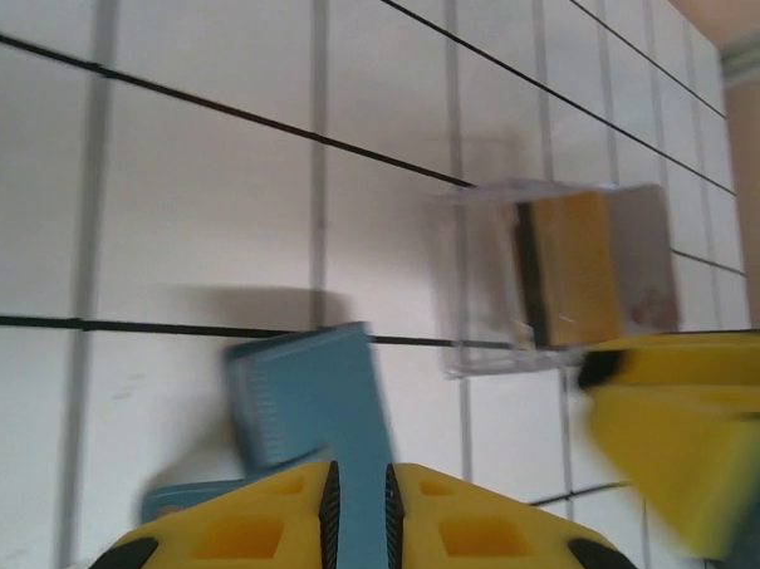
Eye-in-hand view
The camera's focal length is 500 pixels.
Prompt: From this vantage point, how far off is the card holder seen at [314, 402]? A rough figure will do.
Response: It's about 8 in away.

Prompt: From the wrist camera, does the card holder seen at [314, 402] show up left or right of the gripper?
Response: Pretty sure it's left.

